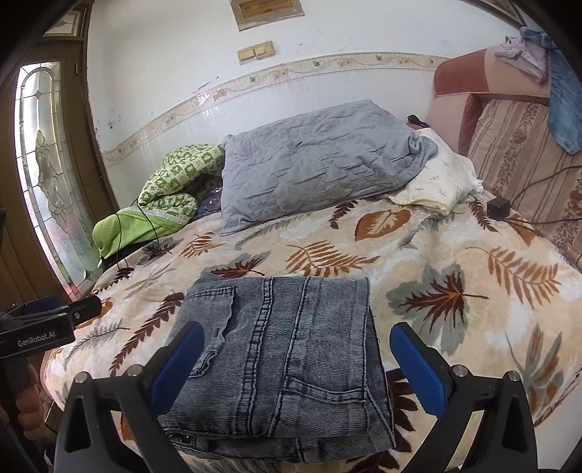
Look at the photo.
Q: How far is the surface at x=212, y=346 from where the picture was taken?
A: Around 8.1in
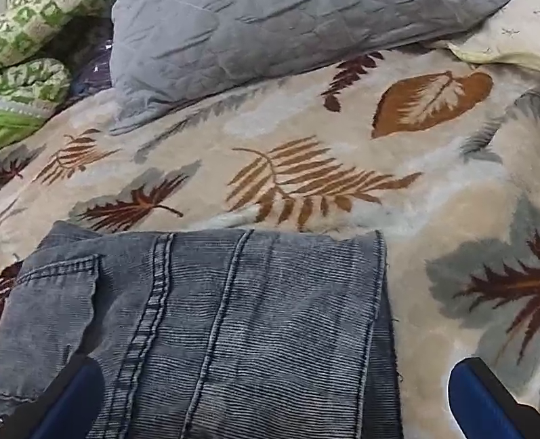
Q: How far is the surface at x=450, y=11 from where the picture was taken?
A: Around 17.2in
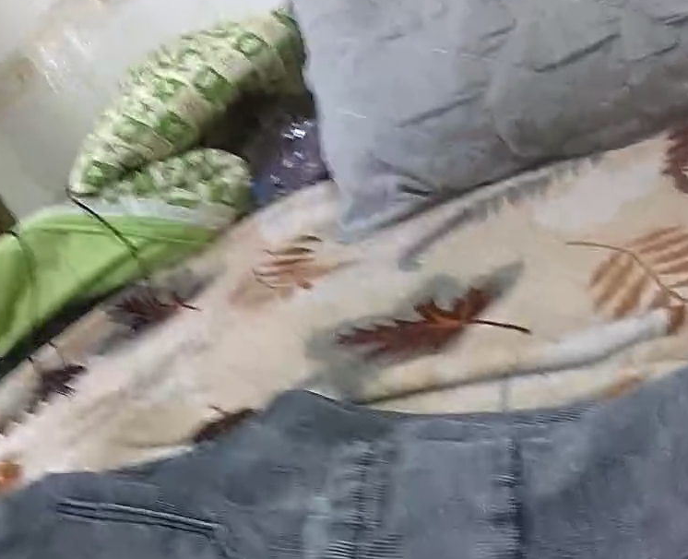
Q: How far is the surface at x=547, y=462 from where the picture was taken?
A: Around 6.4in
